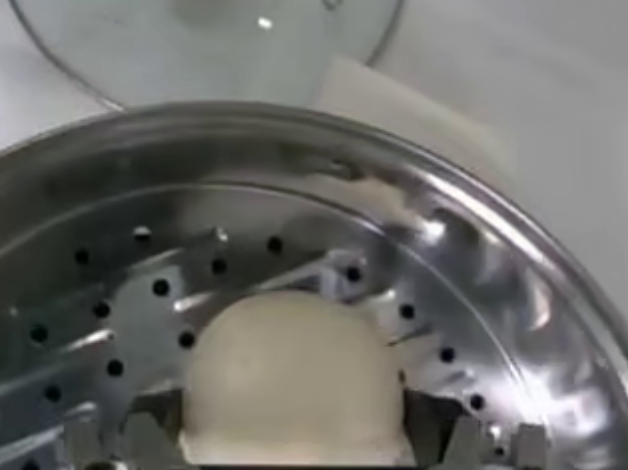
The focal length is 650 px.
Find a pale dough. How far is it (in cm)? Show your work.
Position in the image: (290, 379)
Edges: (184, 379), (401, 379)
Size in the image = 401 - 184 = 217 px
Real size ~ 7.6 cm
Distance from the camera = focal length * real size / size in the image = 650 * 7.6 / 217 = 22.8 cm
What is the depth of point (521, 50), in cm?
47.1
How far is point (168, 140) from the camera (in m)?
0.204
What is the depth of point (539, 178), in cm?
45.6
